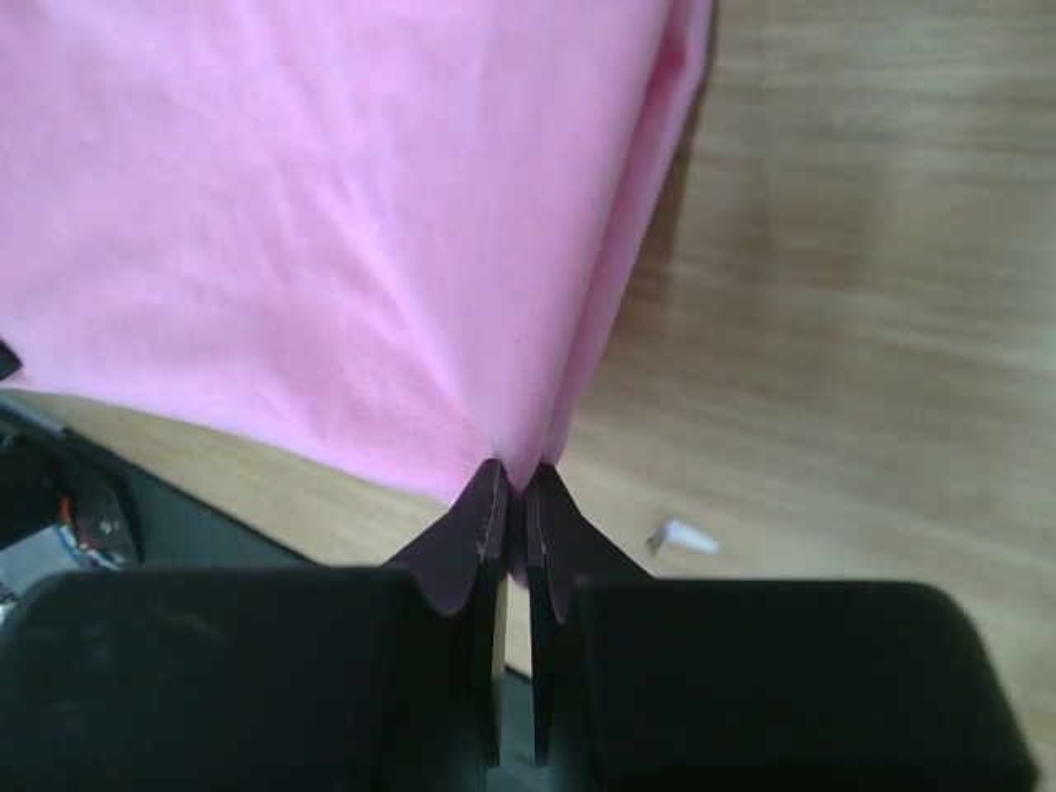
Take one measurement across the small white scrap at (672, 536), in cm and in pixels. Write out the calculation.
Physical size ~ 1.7 cm
Opposite edges: (650, 537), (708, 535)
Size in the image = sqrt((708 - 650)**2 + (537 - 535)**2) = 58 px
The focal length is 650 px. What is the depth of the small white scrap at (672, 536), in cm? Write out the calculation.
Depth = focal length * physical size / size in the image = 650 * 1.7 / 58 = 19.1 cm
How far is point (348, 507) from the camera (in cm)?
27.3
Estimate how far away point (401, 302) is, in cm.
17.0
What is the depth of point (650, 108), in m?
0.135
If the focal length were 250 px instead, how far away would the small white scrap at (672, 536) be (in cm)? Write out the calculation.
Depth = focal length * physical size / size in the image = 250 * 1.7 / 58 = 7.3 cm
